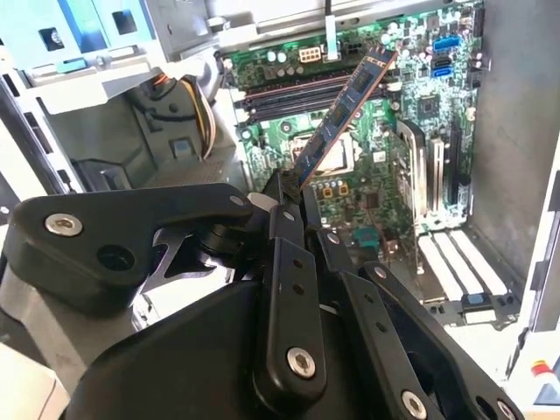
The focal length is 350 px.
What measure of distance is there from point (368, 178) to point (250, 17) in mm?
208

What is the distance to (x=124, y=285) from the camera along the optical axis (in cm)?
6.5

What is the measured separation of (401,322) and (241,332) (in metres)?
0.051

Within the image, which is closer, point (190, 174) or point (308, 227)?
point (308, 227)

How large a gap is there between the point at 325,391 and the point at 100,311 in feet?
0.145

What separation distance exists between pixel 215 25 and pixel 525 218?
333mm

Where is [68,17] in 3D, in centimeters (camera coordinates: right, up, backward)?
(-11.3, 10.3, -18.4)

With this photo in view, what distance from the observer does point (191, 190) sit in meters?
0.101

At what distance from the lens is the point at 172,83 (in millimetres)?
356

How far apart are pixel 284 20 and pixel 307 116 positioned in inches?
3.67

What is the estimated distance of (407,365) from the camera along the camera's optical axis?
0.073 meters

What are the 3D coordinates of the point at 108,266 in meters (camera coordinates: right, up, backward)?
(-0.033, -0.011, -0.066)

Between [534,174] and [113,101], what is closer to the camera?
[534,174]

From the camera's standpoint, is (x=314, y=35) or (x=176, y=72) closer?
(x=176, y=72)

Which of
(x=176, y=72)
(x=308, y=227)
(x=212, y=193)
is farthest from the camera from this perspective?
(x=176, y=72)

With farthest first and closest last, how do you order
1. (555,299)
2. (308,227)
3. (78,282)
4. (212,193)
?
(555,299)
(308,227)
(212,193)
(78,282)

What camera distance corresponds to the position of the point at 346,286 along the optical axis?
9.2 cm

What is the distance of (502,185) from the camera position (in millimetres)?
334

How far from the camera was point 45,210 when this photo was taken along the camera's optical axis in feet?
0.224

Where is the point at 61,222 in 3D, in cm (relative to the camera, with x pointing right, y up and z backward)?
(-4.3, -0.3, -6.8)

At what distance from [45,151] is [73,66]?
60mm

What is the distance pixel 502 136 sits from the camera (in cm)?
31.8

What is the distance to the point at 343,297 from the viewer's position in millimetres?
91
